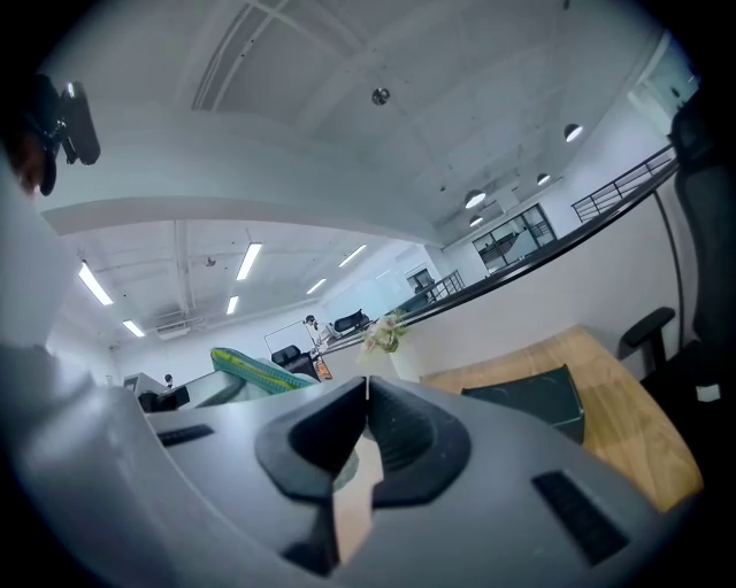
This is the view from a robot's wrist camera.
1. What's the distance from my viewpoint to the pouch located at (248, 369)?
13.3 cm
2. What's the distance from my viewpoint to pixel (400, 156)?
286.1 cm
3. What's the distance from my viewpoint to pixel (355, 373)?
90.7 cm
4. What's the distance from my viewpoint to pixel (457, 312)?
56.8 cm
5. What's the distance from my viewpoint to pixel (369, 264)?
548.5 cm
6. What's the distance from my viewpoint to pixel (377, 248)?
541.0 cm
